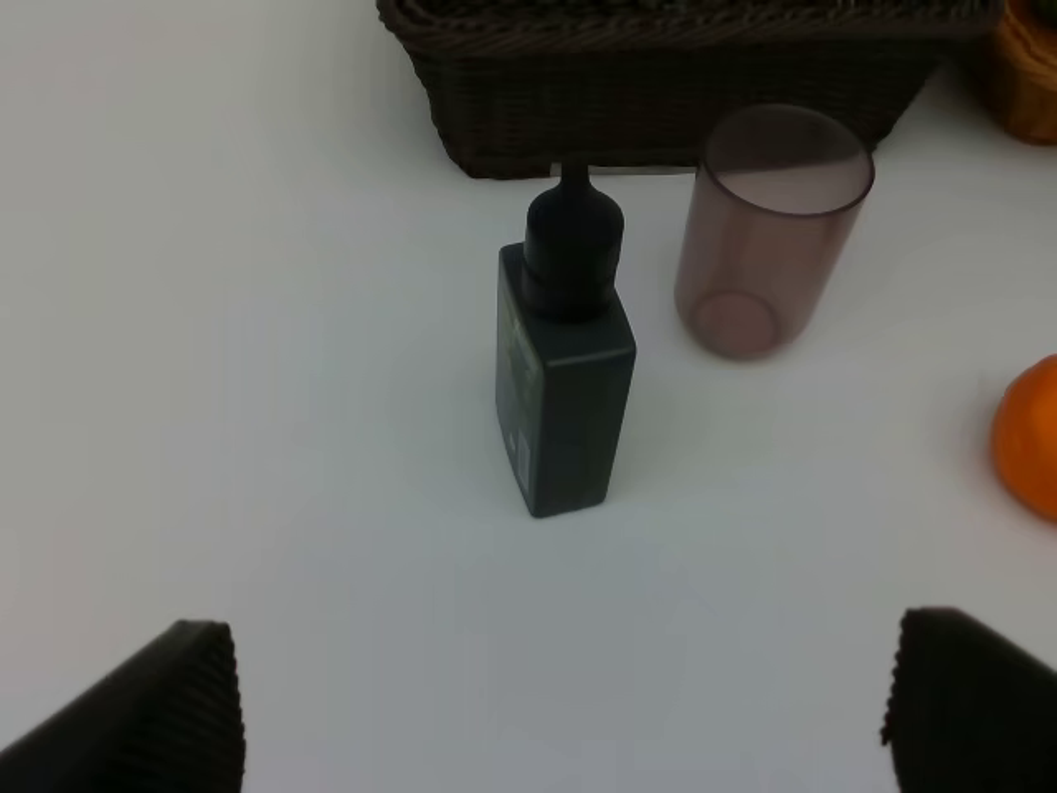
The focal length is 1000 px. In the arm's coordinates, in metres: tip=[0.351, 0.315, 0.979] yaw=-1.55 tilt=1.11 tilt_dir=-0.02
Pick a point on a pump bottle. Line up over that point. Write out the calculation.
Pump bottle: pixel (565, 389)
Going straight down, the gripper lands: below the image
Error right in the image: about 0.019 m
Error up in the image: about 0.168 m
Image right, in the arm's axes = (cos(yaw), sin(yaw)) = (cos(-1.55), sin(-1.55)) = (0.021, -1.000)
Image up, in the arm's axes = (-sin(yaw), cos(yaw)) = (1.000, 0.021)
Move = error right * image right + error up * image up = 0.019 * (0.021, -1.000) + 0.168 * (1.000, 0.021) = (0.168, -0.015) m
Target = tip + move = (0.351, 0.315) + (0.168, -0.015) = (0.519, 0.300) m
Distance to move = sqrt(0.168^2 + (-0.015)^2) = 0.169 m
Lined up before moving (within 0.02 m)? 0.169 >= 0.02, so no
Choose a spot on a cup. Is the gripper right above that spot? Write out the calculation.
Cup: pixel (772, 230)
Going straight down, the gripper lands: below the image
Error right in the image: about 0.101 m
Error up in the image: about 0.245 m
Image right, in the arm's axes = (cos(yaw), sin(yaw)) = (cos(-1.55), sin(-1.55)) = (0.021, -1.000)
Image up, in the arm's axes = (-sin(yaw), cos(yaw)) = (1.000, 0.021)
Move = error right * image right + error up * image up = 0.101 * (0.021, -1.000) + 0.245 * (1.000, 0.021) = (0.247, -0.096) m
Target = tip + move = (0.351, 0.315) + (0.247, -0.096) = (0.598, 0.219) m
Distance to move = sqrt(0.247^2 + (-0.096)^2) = 0.265 m
Lined up (within 0.02 m)? 0.265 >= 0.02, so no
